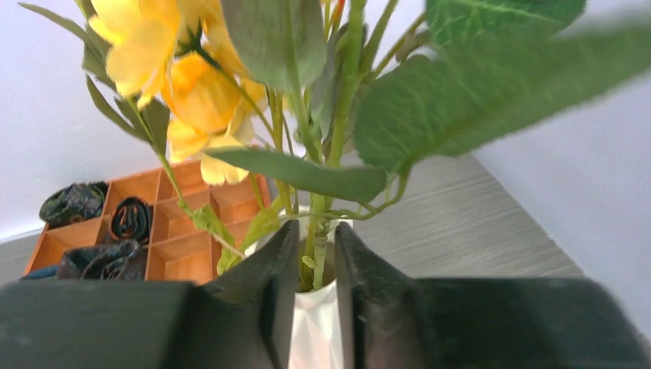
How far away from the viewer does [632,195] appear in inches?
14.28

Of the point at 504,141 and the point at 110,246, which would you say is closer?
the point at 110,246

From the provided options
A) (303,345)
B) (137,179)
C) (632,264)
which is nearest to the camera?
(303,345)

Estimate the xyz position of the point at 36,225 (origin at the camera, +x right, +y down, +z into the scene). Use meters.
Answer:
(-0.494, 0.064, 0.569)

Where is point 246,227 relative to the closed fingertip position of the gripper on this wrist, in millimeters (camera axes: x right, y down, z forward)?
(-107, 39, 337)

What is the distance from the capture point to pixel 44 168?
518 mm

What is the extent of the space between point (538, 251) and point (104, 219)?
0.625 m

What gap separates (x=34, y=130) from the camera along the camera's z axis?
477 mm

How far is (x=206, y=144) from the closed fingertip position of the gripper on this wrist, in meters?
0.074

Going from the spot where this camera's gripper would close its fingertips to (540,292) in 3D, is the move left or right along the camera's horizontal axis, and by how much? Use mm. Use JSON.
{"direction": "right", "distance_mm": 25}

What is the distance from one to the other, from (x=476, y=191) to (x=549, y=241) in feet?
0.394

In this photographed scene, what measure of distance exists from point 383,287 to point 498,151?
56.0 cm

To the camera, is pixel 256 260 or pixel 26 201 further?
pixel 26 201

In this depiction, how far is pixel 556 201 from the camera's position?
459mm

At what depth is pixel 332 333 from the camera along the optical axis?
0.204 meters

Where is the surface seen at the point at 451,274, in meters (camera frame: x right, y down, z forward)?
(0.168, 0.112, 0.431)

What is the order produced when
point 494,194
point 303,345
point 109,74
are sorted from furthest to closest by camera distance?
point 494,194 → point 303,345 → point 109,74

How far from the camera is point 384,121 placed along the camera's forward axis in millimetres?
106

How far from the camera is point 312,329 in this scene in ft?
0.658

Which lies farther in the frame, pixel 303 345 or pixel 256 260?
pixel 303 345

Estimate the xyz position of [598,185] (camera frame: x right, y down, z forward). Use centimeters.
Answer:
(33.5, -0.4, 39.8)

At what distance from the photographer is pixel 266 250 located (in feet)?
0.351

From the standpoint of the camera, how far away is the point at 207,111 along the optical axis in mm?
155

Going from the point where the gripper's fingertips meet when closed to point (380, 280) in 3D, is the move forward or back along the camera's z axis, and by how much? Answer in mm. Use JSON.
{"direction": "back", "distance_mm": 68}

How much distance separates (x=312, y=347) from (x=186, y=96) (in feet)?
0.544

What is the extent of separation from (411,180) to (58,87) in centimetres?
53.7

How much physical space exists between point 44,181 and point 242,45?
60.4cm
